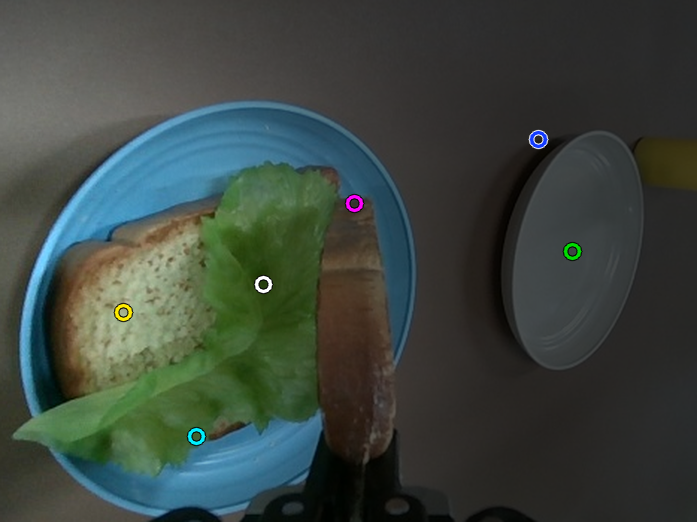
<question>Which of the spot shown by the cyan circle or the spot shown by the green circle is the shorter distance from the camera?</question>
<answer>spot shown by the cyan circle</answer>
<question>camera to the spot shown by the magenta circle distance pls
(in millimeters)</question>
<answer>191</answer>
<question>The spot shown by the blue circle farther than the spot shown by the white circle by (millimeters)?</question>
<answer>187</answer>
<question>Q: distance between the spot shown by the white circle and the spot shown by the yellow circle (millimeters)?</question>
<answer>58</answer>
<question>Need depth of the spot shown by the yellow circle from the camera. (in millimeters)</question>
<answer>246</answer>
